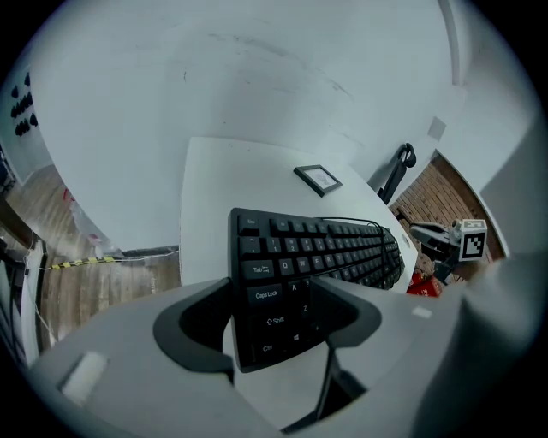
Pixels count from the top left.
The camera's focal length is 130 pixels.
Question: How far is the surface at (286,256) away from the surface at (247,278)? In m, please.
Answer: around 0.039 m

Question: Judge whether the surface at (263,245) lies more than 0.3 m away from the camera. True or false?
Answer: false

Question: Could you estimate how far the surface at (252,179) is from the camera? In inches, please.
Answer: around 10.7 in

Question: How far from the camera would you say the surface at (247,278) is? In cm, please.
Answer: around 9.4 cm

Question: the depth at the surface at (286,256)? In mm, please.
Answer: around 112 mm

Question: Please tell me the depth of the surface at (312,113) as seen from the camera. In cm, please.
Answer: around 38.3 cm

